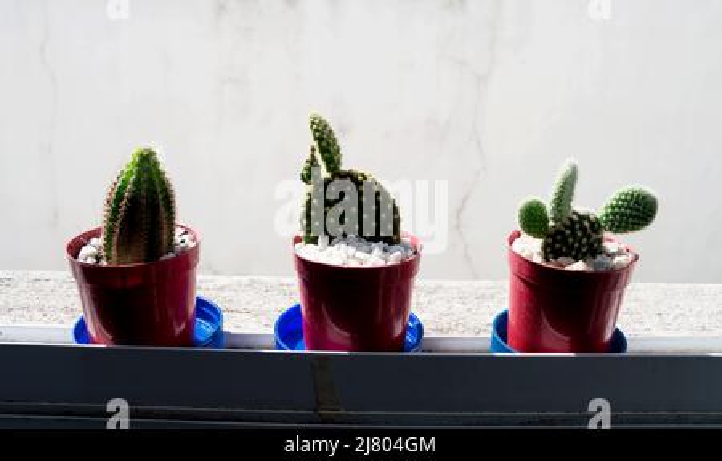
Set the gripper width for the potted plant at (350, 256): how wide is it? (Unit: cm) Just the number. 6.4
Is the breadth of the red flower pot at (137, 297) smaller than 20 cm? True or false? True.
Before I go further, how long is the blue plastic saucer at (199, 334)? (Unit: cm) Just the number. 8.6
